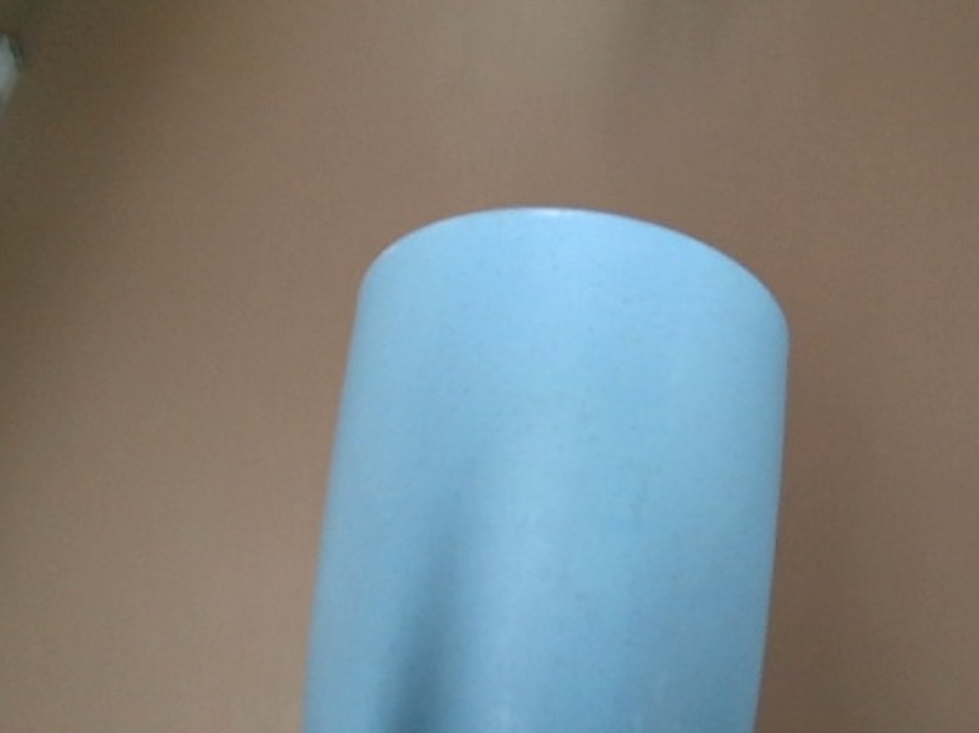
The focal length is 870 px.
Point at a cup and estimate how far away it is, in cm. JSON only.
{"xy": [546, 624], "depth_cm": 10.2}
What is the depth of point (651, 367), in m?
0.109
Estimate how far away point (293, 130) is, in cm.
52.2
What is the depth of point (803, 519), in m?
0.496
